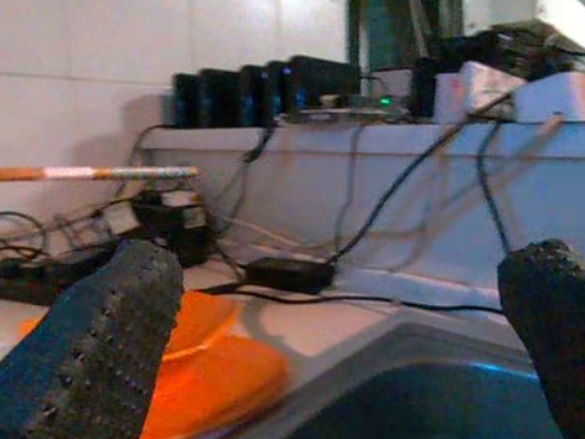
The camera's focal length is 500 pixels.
**Which of these two is further from the camera: the surface at x=537, y=329, the surface at x=507, y=68?
A: the surface at x=507, y=68
B: the surface at x=537, y=329**
A: the surface at x=507, y=68

**Which of these two is further from the camera: the surface at x=394, y=375, the surface at x=376, y=176?
A: the surface at x=394, y=375
B: the surface at x=376, y=176**
B: the surface at x=376, y=176

**Which of these two is further from the camera: the surface at x=92, y=137, the surface at x=337, y=217?
A: the surface at x=92, y=137
B: the surface at x=337, y=217**
A: the surface at x=92, y=137

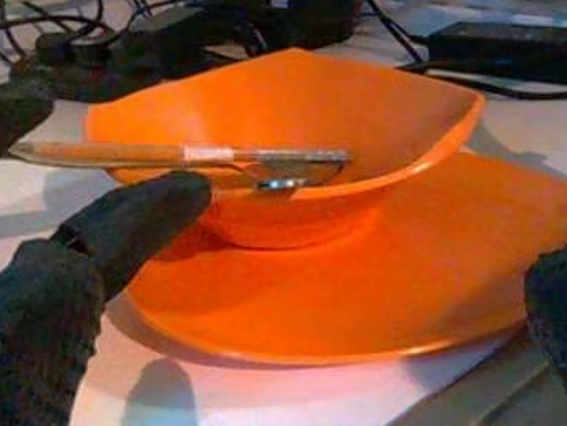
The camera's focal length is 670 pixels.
**Which of these two is further from the camera: the surface at x=340, y=390, the surface at x=392, y=47?
A: the surface at x=392, y=47
B: the surface at x=340, y=390**
A: the surface at x=392, y=47

**Which of these two is further from the camera: the surface at x=285, y=32, the surface at x=523, y=33?
A: the surface at x=523, y=33
B: the surface at x=285, y=32**
B: the surface at x=285, y=32

**Which of these two is further from the camera: the surface at x=95, y=88, the surface at x=285, y=385?
A: the surface at x=285, y=385
B: the surface at x=95, y=88**
B: the surface at x=95, y=88

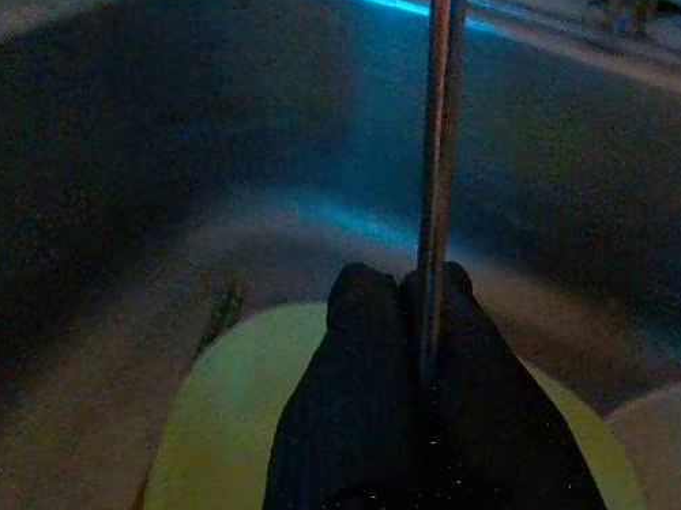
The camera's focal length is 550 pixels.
**Which of these two is further from the camera: the surface at x=496, y=276, the surface at x=123, y=391?
A: the surface at x=123, y=391
B: the surface at x=496, y=276**
B: the surface at x=496, y=276

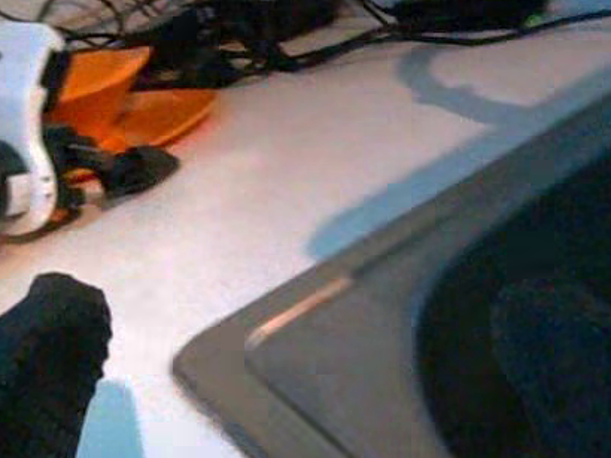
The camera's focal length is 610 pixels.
**Which of these two is further from the camera: the surface at x=260, y=369, the surface at x=49, y=66?
A: the surface at x=49, y=66
B: the surface at x=260, y=369**
A: the surface at x=49, y=66

